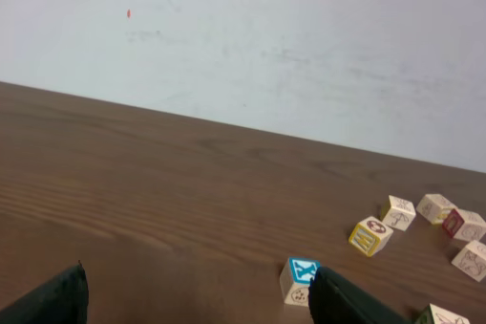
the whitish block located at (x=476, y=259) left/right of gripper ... Right
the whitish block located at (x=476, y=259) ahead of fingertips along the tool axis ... 7.7 inches
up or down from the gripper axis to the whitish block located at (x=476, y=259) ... Down
